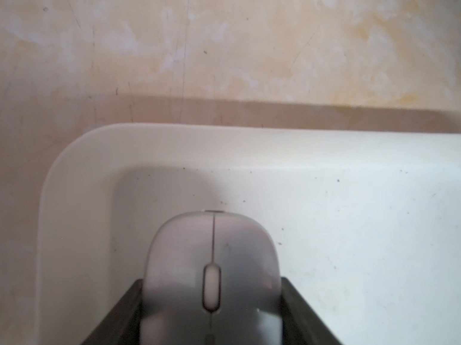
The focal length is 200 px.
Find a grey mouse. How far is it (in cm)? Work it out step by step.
Position in the image: (212, 280)
Edge pixels: (143, 284), (280, 284)
Apparent span = 280 - 143 = 137 px
Actual span ~ 5.7 cm
Depth = focal length * actual span / apparent span = 200 * 5.7 / 137 = 8.3 cm
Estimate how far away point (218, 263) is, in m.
0.08
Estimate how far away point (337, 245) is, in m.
0.12
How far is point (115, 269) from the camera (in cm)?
10.3
